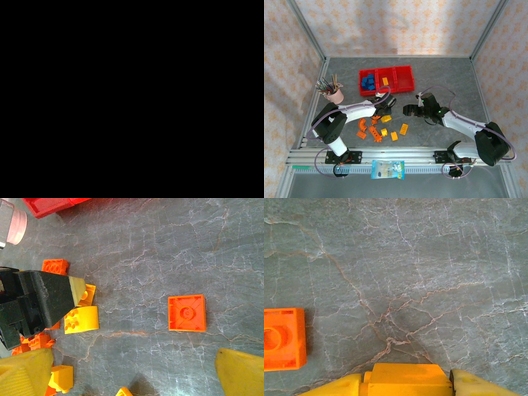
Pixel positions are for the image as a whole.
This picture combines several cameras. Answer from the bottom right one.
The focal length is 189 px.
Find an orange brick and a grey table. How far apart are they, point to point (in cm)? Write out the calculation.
Orange brick: pixel (278, 346), depth ≈ 9.6 cm
Grey table: pixel (455, 269), depth ≈ 11.5 cm
Gap in the image plane ≈ 10.6 cm
Depth gap = 11.5 − 9.6 = 1.9 cm
Distance = √(gap in the image plane² + depth gap²) = √(10.6² + 1.9²) = 10.8 cm
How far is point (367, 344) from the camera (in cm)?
11.3
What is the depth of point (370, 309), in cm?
11.2
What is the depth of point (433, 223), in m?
0.11
